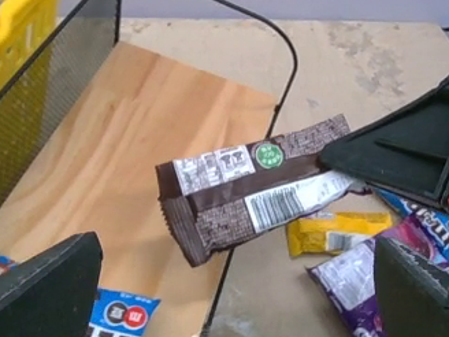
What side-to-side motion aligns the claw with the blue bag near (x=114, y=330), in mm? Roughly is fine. About 74 millimetres to the left, I think.
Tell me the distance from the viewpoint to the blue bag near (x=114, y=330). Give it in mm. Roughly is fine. Roughly 293 millimetres from the viewpoint.
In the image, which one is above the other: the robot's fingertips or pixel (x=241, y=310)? The robot's fingertips appear above pixel (x=241, y=310) in the image.
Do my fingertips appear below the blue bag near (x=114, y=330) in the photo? No.
